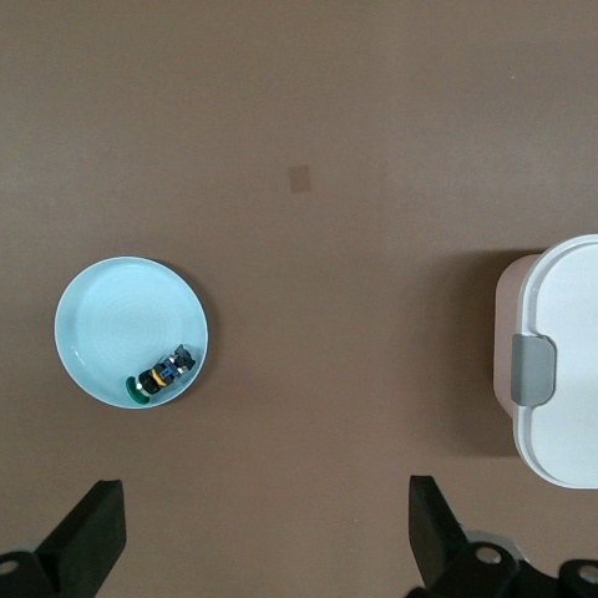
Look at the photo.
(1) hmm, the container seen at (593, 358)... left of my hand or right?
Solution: right
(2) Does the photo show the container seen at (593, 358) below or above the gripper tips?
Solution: above
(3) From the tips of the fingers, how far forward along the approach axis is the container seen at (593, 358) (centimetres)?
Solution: 26.4 centimetres
